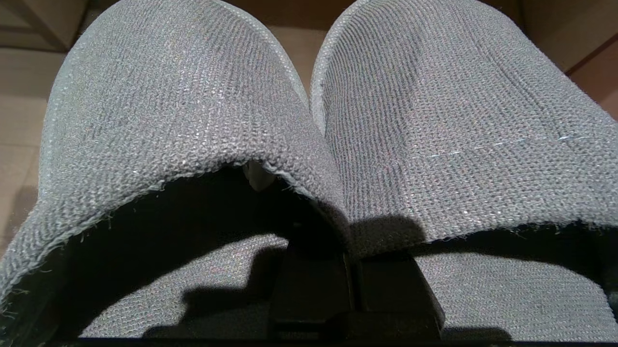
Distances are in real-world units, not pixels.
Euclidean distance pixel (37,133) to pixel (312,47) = 0.66 metres
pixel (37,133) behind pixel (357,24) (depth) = 0.56 metres
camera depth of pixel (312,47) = 0.77 metres
